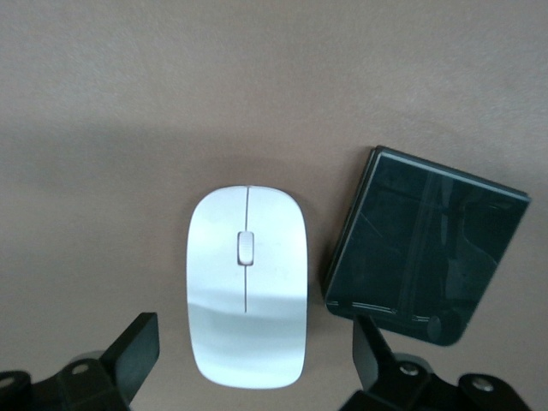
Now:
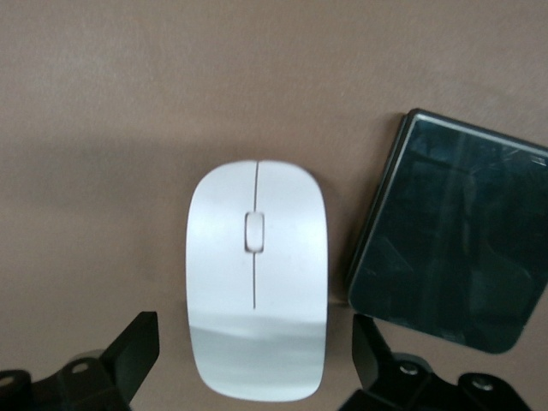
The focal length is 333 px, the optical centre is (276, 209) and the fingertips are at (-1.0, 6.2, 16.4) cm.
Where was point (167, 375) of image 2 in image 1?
[167, 368]
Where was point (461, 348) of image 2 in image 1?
[418, 341]
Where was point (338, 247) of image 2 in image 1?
[317, 256]
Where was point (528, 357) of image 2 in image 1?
[474, 347]
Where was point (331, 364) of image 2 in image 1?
[310, 355]
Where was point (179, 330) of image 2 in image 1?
[179, 329]
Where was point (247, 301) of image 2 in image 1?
[240, 306]
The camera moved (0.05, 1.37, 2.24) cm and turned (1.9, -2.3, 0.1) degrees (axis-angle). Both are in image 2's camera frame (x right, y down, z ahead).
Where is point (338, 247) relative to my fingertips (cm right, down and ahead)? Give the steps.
Match in image 1: (317, 256)
Lens distortion: small
Without the rotation = (317, 256) rotated by (-1.9, 2.3, -0.1) degrees = (331, 268)
Parallax in y = 268 - 247 = 21 px
Pixels from centre = 268 - 209 = 59 px
Depth = (focal length * move down - pixels from centre * move ahead) / parallax = (333 * 1.37 - 59 * 2.24) / 21 = (456.21 - 132.16) / 21 = 324.05 / 21 = 15.4 cm
Right of the camera = (x - centre x) * depth / focal length = (338 - 276) * 15.4 / 333 = 2.9 cm
Down from the camera = (y - centre y) * depth / focal length = (247 - 209) * 15.4 / 333 = 1.8 cm
Offset = (right, down, depth) - fingertips = (2.9, 1.8, 15.4) - (-1.0, 6.2, 16.4) = (3.9, -4.4, -1.0) cm
Would closing now pinch that exact spot? no
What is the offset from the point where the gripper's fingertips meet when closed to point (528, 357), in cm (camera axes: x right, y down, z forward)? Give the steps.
Match in image 1: (474, 347)
Lens distortion: small
Without the rotation = (474, 347) rotated by (-1.9, 2.3, -0.1) degrees = (496, 363)
Parallax in x = 496 - 528 = -32 px
Pixels from centre = 496 - 276 = 220 px
Depth = (focal length * move right - pixels from centre * move ahead) / parallax = (333 * 0.05 - 220 * 2.24) / (-32) = (16.65 - 492.8) / (-32) = -476.15 / (-32) = 14.9 cm
Right of the camera = (x - centre x) * depth / focal length = (528 - 276) * 14.9 / 333 = 11.3 cm
Down from the camera = (y - centre y) * depth / focal length = (357 - 209) * 14.9 / 333 = 6.6 cm
Offset = (right, down, depth) - fingertips = (11.3, 6.6, 14.9) - (-1.0, 6.2, 16.4) = (12.3, 0.4, -1.5) cm
Would closing now pinch that exact spot? no
